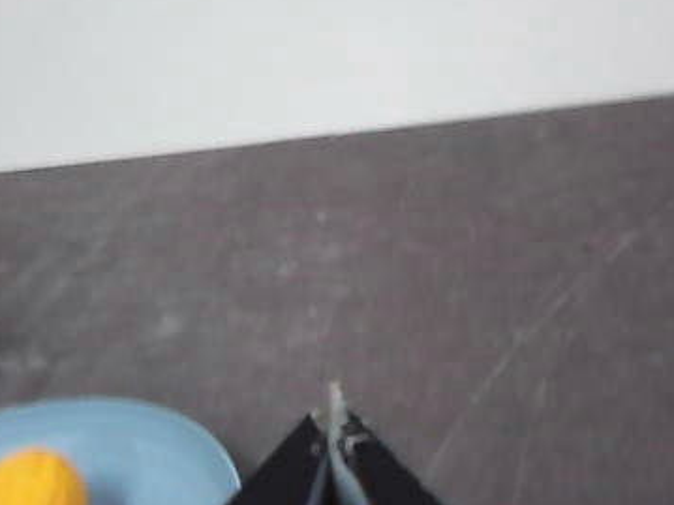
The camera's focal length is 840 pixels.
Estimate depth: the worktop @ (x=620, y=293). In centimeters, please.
It's about 45.2 centimeters away.

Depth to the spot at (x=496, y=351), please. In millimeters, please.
Roughly 421 millimeters.

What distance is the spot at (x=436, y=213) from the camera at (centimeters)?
The camera is 58.4 centimeters from the spot at (x=436, y=213).

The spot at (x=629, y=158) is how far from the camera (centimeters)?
That's 62.0 centimeters.

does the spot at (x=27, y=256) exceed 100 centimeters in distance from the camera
No.

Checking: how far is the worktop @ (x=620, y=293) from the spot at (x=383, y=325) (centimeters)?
Just about 12.7 centimeters.

